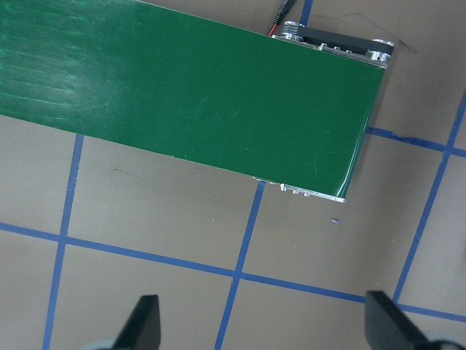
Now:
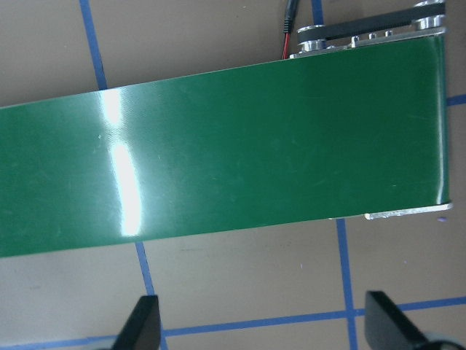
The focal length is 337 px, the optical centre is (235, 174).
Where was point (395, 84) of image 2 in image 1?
[338, 91]
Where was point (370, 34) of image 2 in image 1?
[336, 47]
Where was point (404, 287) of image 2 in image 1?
[288, 267]
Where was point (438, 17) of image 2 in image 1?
[386, 55]
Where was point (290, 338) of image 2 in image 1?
[180, 281]
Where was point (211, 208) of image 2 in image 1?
[161, 131]
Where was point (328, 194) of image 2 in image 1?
[259, 156]
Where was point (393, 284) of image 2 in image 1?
[280, 261]
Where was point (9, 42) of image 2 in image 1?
out of view
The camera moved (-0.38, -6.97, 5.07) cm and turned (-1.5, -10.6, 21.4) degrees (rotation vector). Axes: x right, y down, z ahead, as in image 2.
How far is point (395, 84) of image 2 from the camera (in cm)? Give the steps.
Same point in image 1: (338, 91)
Lens distortion: small
With the camera's turn undone = (338, 91) rotated by (1.5, 10.6, -21.4) degrees = (367, 29)
Parallax in y = 29 − 84 = -55 px
Pixels from centre = 29 − 174 = -145 px
Depth = (focal length × move down − pixels from centre × move ahead) ÷ parallax = (337 × (-6.97) − (-145) × 5.07) ÷ (-55) = (-2348.89 − (-735.15)) ÷ (-55) = -1613.74 ÷ (-55) = 29.3 cm
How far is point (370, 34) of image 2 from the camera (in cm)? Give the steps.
Same point in image 1: (336, 47)
Lens distortion: small
With the camera's turn undone = (336, 47) rotated by (1.5, 10.6, -21.4) degrees = (348, -14)
Parallax in y = -14 − 34 = -48 px
Pixels from centre = -14 − 174 = -188 px
Depth = (focal length × move down − pixels from centre × move ahead) ÷ parallax = (337 × (-6.97) − (-188) × 5.07) ÷ (-48) = (-2348.89 − (-953.16)) ÷ (-48) = -1395.73 ÷ (-48) = 29.1 cm
